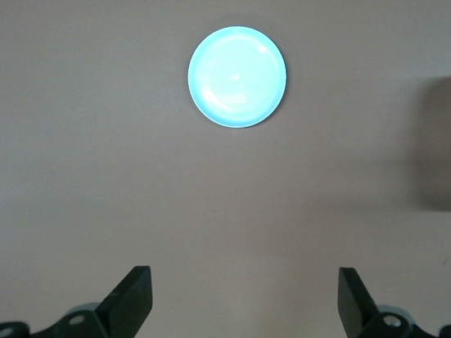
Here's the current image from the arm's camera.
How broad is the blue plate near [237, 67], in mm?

Around 184 mm across.

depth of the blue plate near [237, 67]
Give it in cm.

Maybe 60 cm.

